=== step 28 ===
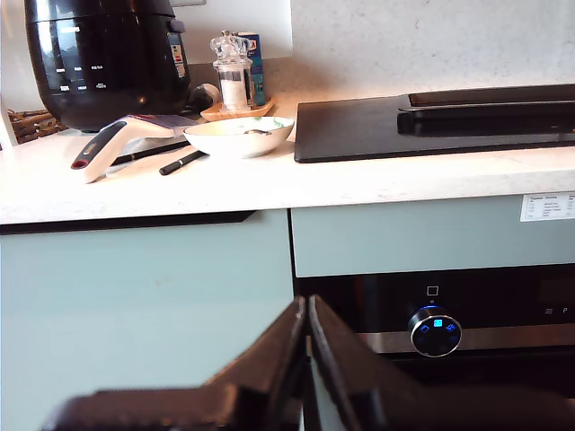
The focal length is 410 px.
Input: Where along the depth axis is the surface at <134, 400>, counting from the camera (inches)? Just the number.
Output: 2.2
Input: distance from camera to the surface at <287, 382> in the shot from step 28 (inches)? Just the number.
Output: 3.7
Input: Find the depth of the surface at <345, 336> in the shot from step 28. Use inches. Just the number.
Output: 4.0
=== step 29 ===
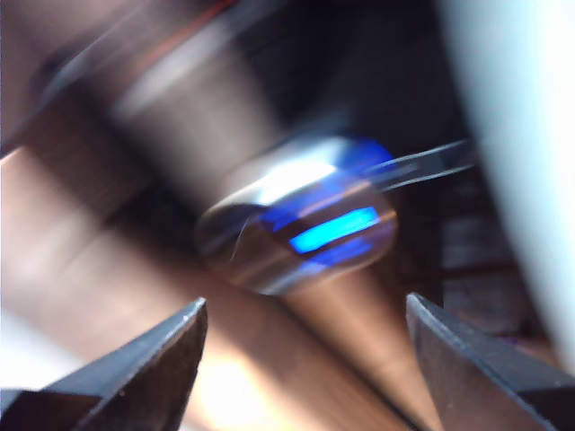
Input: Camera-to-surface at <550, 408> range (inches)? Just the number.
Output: 2.7
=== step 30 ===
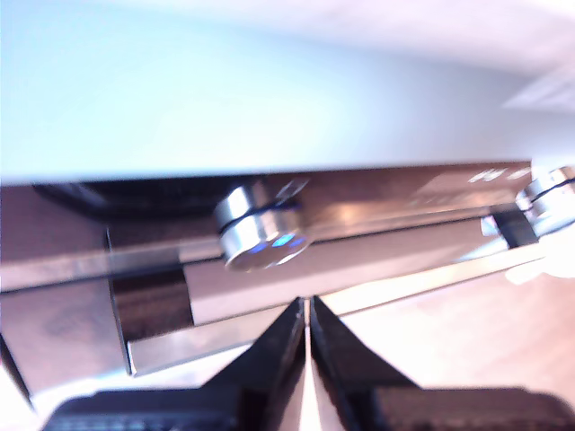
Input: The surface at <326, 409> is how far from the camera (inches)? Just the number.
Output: 3.8
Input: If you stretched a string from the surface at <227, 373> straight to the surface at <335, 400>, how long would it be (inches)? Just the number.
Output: 0.9
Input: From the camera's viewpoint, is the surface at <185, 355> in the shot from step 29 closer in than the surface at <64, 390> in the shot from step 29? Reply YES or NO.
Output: NO
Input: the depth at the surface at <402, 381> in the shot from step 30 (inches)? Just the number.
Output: 3.2
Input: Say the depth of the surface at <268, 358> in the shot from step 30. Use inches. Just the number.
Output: 3.6
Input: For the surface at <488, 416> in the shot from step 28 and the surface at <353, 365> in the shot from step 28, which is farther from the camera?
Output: surface at <353, 365> in the shot from step 28
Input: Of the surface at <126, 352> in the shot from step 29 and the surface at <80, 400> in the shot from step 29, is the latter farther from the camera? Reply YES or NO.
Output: NO
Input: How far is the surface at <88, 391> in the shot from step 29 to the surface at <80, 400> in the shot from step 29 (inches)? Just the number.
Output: 0.2
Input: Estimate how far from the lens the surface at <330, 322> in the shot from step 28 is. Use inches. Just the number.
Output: 4.3
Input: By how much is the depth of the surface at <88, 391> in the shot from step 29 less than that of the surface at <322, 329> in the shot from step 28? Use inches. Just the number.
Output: 1.1
